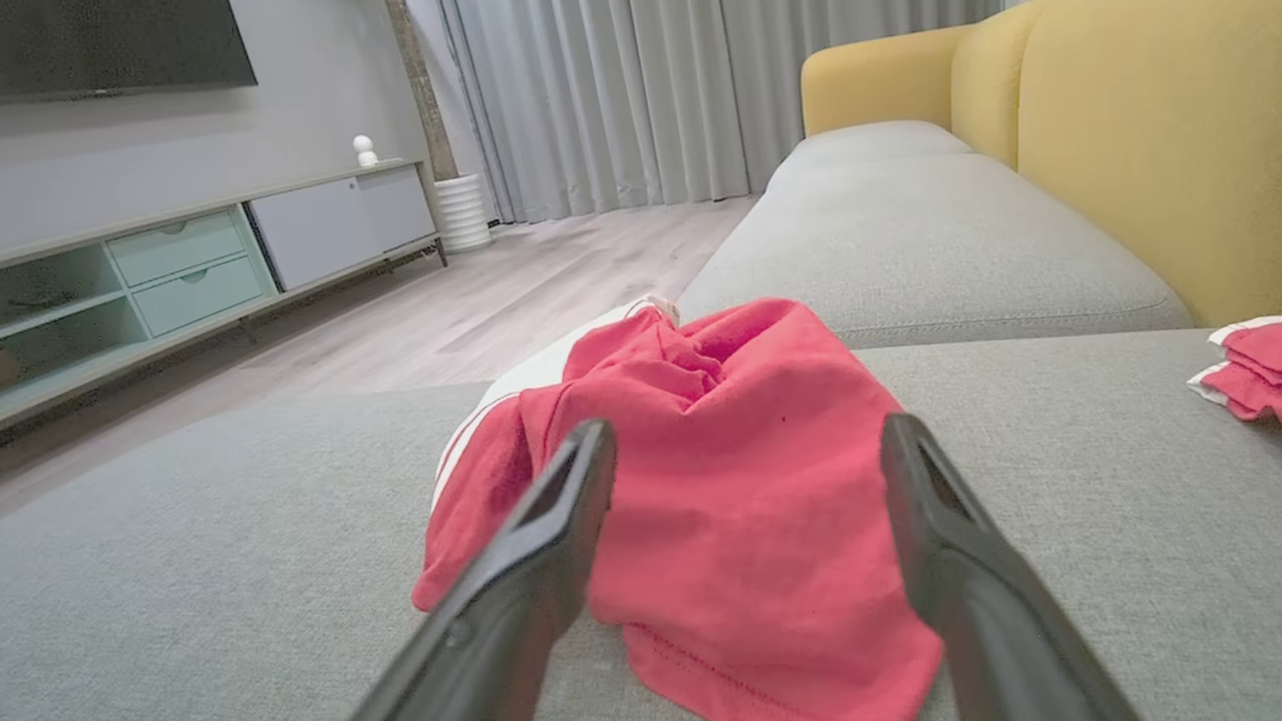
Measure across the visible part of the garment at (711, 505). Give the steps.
Actual span ≈ 17.2 cm
Opposite edges: (642, 681), (793, 300)
Span in the image = sqrt((793 - 642)^2 + (681 - 300)^2) = 410 px
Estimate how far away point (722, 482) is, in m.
0.226
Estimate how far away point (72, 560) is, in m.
0.371
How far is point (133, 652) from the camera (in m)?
0.289
